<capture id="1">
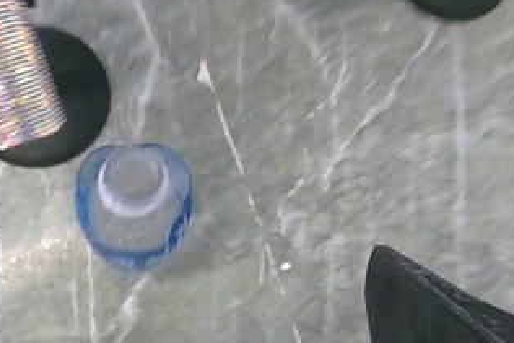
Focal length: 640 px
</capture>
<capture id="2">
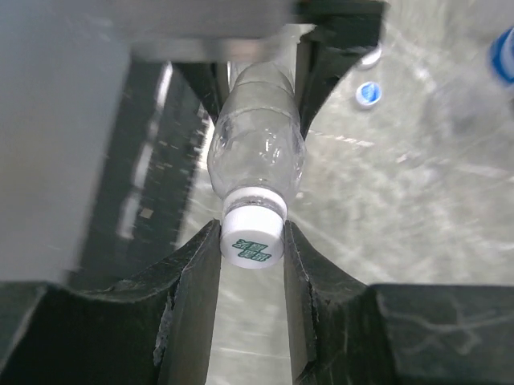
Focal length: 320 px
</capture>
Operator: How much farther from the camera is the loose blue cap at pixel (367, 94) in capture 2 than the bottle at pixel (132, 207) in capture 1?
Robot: 113 mm.
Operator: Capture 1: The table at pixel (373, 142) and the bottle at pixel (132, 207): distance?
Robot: ~279 mm.
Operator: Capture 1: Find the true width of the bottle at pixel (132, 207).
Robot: ~59 mm.
